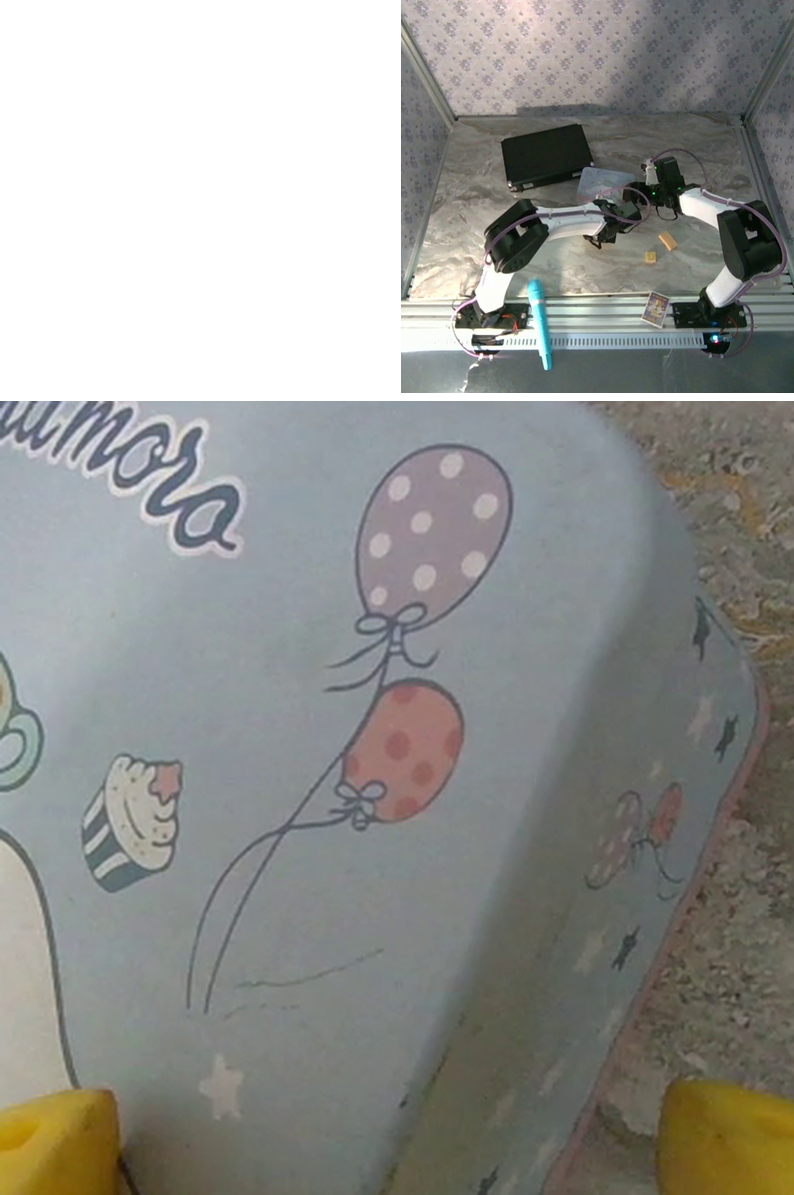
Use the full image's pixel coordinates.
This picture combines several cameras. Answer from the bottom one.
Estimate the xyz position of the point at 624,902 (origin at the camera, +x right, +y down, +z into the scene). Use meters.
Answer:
(0.027, 0.012, 0.109)

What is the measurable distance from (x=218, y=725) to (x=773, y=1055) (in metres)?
0.092

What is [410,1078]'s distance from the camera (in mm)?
77

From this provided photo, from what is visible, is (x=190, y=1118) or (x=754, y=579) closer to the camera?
(x=190, y=1118)

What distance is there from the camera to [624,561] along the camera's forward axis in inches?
2.97

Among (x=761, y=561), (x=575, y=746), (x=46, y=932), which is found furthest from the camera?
(x=761, y=561)

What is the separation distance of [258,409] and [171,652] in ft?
0.090

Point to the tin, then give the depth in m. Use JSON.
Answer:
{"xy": [223, 693], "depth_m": 0.092}

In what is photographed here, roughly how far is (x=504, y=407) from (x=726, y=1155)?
6.9 cm

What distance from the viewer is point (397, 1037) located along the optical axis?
0.257 feet

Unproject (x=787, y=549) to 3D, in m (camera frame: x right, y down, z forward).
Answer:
(0.059, -0.038, 0.138)

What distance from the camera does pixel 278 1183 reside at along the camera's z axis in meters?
0.082

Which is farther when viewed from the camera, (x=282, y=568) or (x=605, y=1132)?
(x=605, y=1132)

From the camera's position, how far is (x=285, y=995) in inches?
3.31

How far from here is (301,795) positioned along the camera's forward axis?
86mm

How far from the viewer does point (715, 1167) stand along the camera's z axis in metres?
0.081

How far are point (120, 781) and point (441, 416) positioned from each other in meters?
0.050

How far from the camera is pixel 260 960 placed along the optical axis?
0.086 metres
